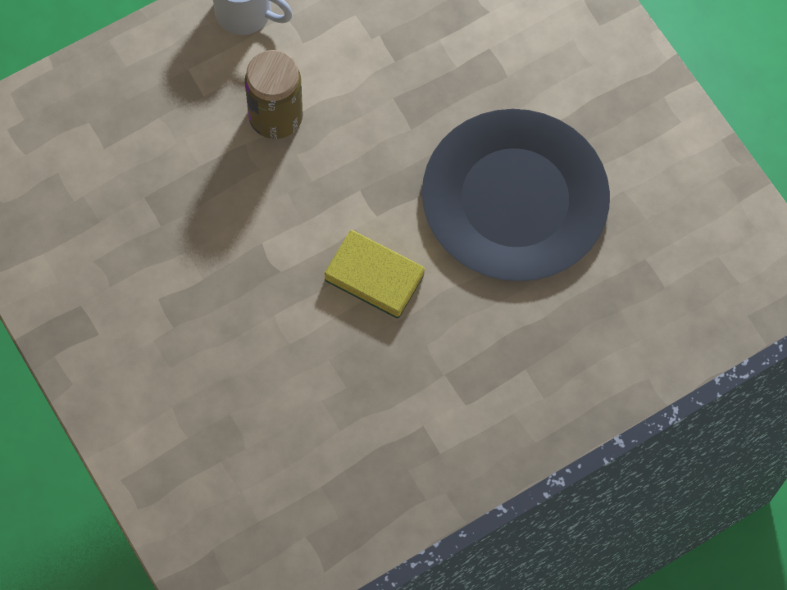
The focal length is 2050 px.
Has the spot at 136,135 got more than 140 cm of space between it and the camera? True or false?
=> True.
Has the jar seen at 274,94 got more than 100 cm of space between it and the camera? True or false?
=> True.
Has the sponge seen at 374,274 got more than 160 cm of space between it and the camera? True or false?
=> True.
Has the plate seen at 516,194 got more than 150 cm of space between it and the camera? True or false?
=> True.
